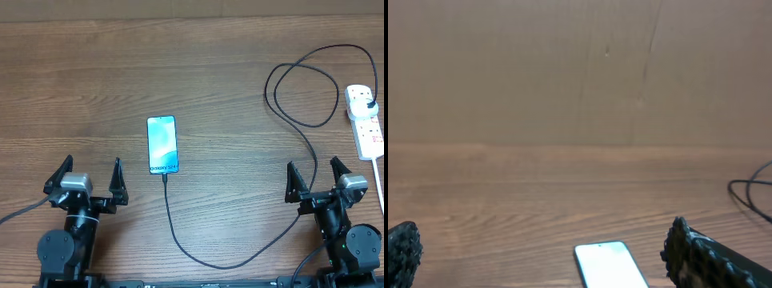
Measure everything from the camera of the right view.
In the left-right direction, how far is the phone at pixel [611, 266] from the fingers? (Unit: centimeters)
8.2 right
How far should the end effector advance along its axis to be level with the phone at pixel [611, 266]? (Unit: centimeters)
15.7
